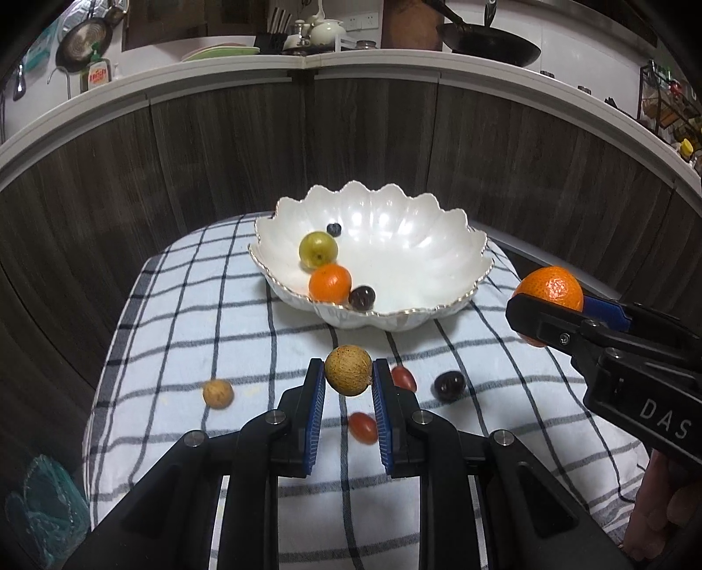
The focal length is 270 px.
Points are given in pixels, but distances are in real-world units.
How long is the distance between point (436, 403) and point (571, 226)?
52.9cm

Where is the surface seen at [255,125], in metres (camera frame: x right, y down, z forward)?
(-0.229, -0.430, 0.542)

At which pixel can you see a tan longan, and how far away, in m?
(348,371), 0.112 m

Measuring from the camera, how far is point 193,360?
0.789 feet

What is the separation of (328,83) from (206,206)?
45.1cm

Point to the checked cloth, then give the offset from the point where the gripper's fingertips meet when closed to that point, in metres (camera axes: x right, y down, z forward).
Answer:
[176,333], offset (-0.195, 0.006, 0.131)

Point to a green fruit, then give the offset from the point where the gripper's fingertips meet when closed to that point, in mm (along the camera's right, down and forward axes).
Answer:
[318, 250], offset (-34, -92, 185)

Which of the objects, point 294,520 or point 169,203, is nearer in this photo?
point 294,520

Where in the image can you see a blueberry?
[334, 229]

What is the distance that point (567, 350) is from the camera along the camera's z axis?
0.083m

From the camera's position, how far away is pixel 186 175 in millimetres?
463

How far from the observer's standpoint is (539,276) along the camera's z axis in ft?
0.367

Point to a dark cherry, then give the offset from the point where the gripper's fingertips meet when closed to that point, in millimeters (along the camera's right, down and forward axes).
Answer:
[449, 386], offset (86, 40, 79)

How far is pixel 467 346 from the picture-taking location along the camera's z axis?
0.262m

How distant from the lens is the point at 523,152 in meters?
0.412

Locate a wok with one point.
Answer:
(492, 46)

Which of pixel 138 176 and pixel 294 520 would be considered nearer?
pixel 294 520

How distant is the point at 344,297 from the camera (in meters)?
0.284

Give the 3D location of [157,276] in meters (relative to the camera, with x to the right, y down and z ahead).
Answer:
(-0.287, -0.034, 0.335)

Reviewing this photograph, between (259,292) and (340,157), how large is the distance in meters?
0.537

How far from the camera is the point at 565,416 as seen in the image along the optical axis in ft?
0.606

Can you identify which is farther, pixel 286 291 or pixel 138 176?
pixel 138 176

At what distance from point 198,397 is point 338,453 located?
13.6 cm
